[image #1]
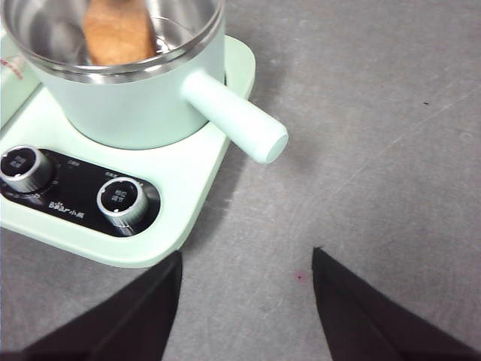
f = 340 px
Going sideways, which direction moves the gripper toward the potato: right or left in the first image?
Left
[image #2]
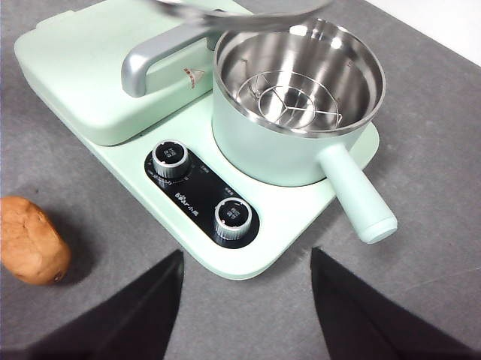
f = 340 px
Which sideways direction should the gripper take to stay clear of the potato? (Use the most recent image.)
Right
